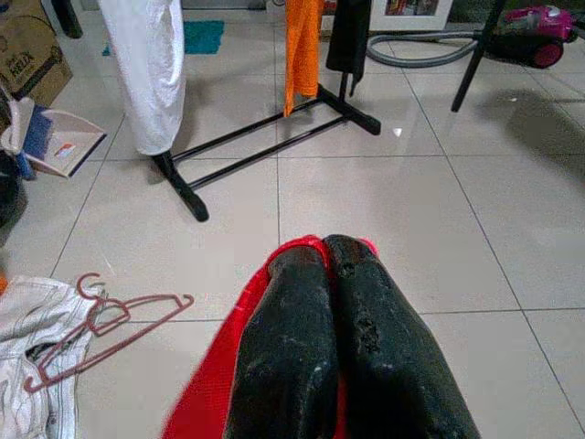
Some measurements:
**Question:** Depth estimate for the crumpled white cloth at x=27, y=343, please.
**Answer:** 72.6 centimeters

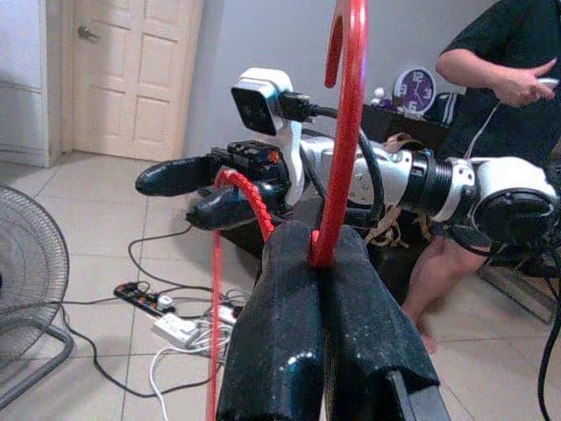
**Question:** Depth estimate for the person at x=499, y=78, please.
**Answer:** 90.5 centimeters

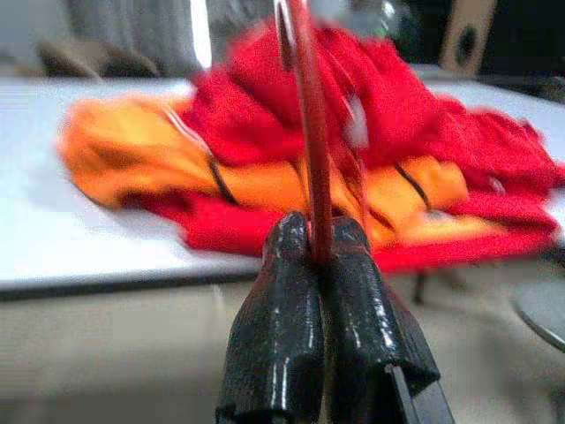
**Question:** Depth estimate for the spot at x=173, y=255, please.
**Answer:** 21.6 centimeters

